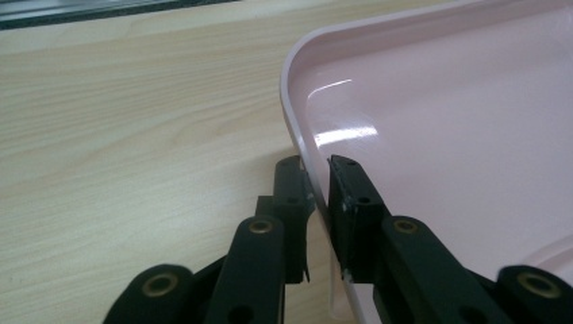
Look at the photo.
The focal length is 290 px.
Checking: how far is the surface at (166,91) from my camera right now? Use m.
About 0.226 m.
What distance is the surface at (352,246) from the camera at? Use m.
0.079 m, roughly.
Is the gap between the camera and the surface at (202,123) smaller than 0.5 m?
yes
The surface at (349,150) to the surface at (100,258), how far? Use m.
About 0.178 m.
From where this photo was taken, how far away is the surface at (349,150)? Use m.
The depth is 0.166 m.
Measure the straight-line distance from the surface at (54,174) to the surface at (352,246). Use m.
Somewhere around 0.217 m.
